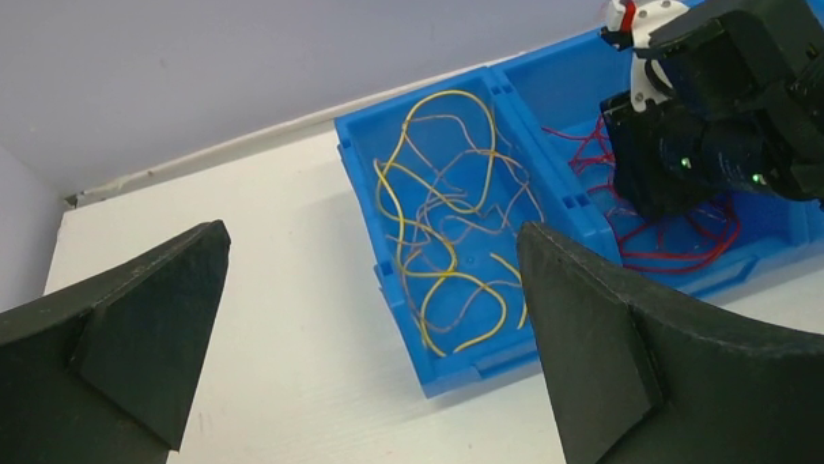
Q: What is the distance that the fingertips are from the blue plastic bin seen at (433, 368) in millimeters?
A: Roughly 262 millimeters.
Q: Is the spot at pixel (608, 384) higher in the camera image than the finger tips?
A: No.
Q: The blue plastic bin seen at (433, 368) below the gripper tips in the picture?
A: Yes.
